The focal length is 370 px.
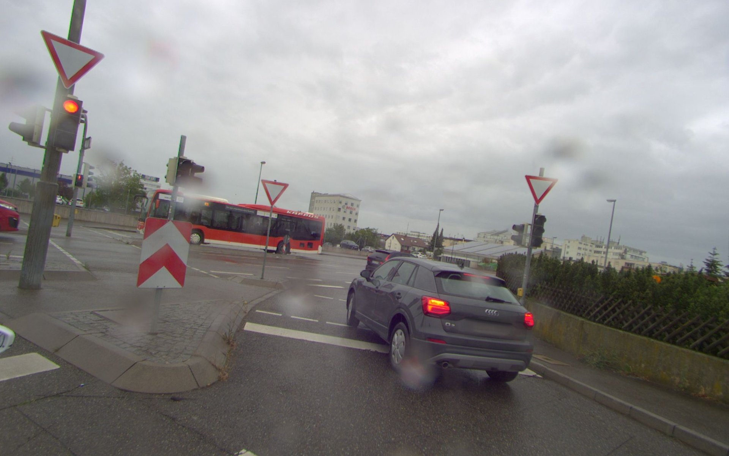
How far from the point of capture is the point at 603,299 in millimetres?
7628

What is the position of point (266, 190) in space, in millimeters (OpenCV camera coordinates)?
(-2984, -1360, 11210)

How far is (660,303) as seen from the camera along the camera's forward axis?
690 centimetres

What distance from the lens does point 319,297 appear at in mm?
10522

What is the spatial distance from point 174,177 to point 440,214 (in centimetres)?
4844

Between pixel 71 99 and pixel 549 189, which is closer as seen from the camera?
pixel 71 99

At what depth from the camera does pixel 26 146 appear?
5.87 m

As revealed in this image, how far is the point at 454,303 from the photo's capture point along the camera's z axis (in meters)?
4.38

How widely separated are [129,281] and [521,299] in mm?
8018

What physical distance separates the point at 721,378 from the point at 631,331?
1681 mm

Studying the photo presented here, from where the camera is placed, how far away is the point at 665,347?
20.8 ft

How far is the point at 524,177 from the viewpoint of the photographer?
9.63 meters

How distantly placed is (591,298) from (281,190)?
857 cm

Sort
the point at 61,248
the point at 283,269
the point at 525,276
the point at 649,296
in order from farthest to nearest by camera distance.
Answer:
the point at 283,269 > the point at 61,248 > the point at 525,276 > the point at 649,296

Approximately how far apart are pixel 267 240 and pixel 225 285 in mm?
15985

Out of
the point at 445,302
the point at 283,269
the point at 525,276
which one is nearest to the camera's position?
the point at 445,302

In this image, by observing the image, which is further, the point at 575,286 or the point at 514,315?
the point at 575,286

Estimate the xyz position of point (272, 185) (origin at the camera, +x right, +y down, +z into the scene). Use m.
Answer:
(-2.83, -1.52, 11.25)

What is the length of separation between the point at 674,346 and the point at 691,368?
1.31ft

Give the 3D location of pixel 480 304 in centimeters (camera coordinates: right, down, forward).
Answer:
(136, 75, 443)

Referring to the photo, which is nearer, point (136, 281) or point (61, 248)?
point (136, 281)

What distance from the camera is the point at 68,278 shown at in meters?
7.43

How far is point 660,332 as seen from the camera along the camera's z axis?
6502 mm
